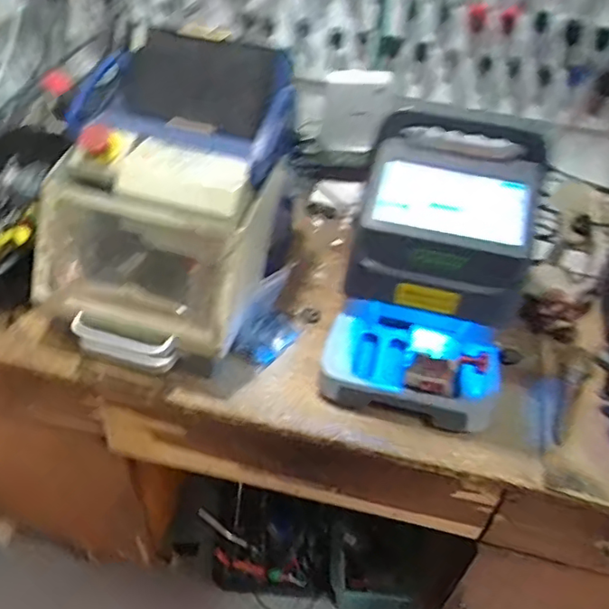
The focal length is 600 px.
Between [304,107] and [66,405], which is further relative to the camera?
[304,107]

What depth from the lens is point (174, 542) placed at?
1.27 meters

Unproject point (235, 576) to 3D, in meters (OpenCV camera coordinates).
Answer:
(-0.142, 0.557, 1.223)

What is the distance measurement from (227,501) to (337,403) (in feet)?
2.08

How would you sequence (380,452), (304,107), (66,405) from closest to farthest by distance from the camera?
(380,452)
(66,405)
(304,107)

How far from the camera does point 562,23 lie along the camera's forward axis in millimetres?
762

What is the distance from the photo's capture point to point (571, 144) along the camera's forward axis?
3.394 feet

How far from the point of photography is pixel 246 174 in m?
0.67

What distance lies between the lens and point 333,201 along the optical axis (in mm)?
1040

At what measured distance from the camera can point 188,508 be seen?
1269 mm

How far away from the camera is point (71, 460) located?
95.2cm

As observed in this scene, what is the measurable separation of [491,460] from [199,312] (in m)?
0.39

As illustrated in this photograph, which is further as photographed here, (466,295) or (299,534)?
(299,534)

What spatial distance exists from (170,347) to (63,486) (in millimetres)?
464

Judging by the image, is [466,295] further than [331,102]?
No

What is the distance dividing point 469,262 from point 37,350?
1.839 ft

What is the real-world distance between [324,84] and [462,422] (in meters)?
0.60

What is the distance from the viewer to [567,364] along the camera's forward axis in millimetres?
806

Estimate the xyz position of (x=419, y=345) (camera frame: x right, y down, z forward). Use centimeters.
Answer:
(13.9, 5.0, 71.8)

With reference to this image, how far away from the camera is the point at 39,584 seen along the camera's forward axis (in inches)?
51.18

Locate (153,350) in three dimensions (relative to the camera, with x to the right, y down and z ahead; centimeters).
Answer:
(-18.4, 5.6, 72.5)

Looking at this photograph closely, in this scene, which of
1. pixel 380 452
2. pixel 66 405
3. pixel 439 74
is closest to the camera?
pixel 380 452

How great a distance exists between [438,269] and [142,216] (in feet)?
1.13
